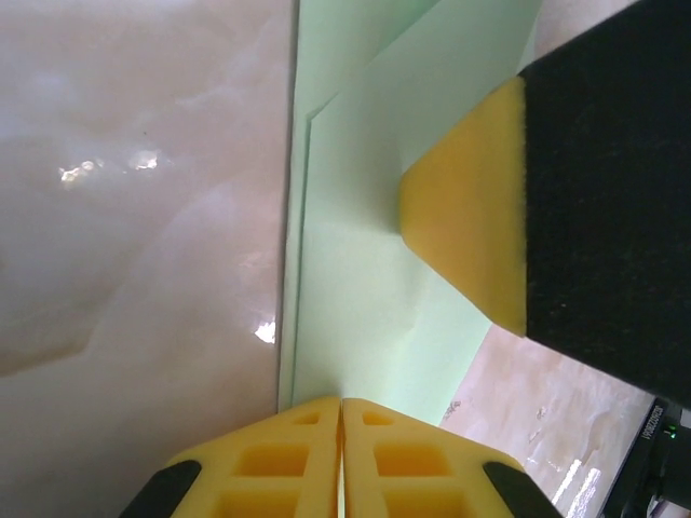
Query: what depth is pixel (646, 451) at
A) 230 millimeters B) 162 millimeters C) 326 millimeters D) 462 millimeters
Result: C
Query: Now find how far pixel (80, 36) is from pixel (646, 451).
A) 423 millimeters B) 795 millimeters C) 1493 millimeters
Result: A
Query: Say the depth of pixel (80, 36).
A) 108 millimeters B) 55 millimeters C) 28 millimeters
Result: B
